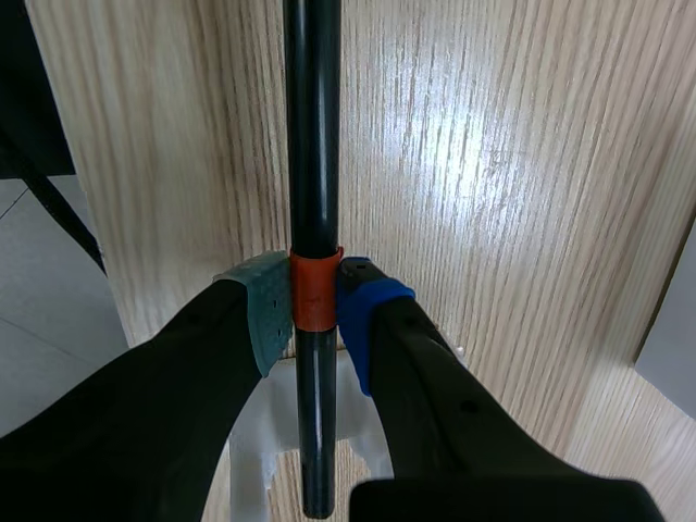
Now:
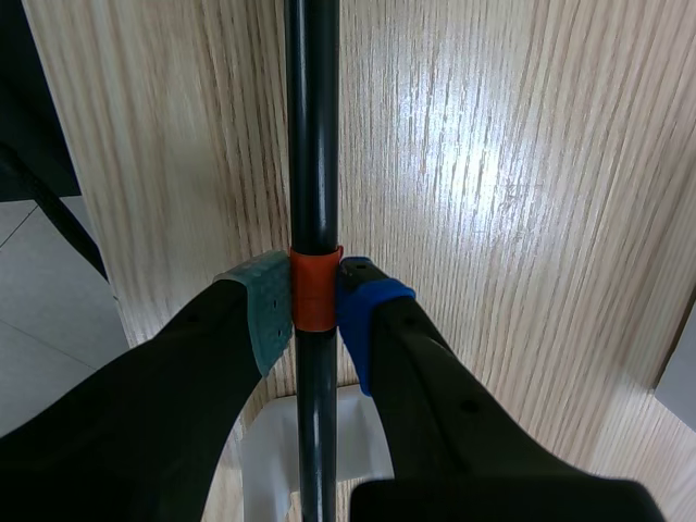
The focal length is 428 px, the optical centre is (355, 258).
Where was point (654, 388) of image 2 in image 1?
[634, 362]
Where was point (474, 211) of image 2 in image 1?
[459, 176]
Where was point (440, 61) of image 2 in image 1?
[426, 22]
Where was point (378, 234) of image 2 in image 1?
[365, 197]
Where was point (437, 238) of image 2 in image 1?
[423, 202]
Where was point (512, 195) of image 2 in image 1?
[497, 161]
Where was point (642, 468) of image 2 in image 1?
[622, 441]
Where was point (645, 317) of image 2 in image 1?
[626, 289]
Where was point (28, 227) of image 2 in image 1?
[15, 215]
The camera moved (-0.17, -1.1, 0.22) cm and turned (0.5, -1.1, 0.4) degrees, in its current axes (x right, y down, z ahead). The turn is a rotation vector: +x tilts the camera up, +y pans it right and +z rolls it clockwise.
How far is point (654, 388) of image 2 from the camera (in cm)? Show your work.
Same point in image 1: (634, 362)
Lens distortion: small
With the camera's turn undone = (634, 362) rotated by (-0.5, 1.1, -0.4) degrees = (647, 365)
Shift in y = 365 − 388 = -23 px
Pixels from centre = 365 − 258 = 107 px
Depth = (focal length × move down − pixels from centre × move ahead) ÷ shift = (428 × (-1.1) − 107 × 0.22) ÷ (-23) = (-470.8 − 23.54) ÷ (-23) = -494.34 ÷ (-23) = 21.5 cm
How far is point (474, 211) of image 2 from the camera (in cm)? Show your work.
Same point in image 1: (459, 176)
Lens distortion: small
With the camera's turn undone = (459, 176) rotated by (-0.5, 1.1, -0.4) degrees = (467, 179)
Shift in y = 179 − 211 = -32 px
Pixels from centre = 179 − 258 = -79 px
Depth = (focal length × move down − pixels from centre × move ahead) ÷ shift = (428 × (-1.1) − (-79) × 0.22) ÷ (-32) = (-470.8 − (-17.38)) ÷ (-32) = -453.42 ÷ (-32) = 14.2 cm
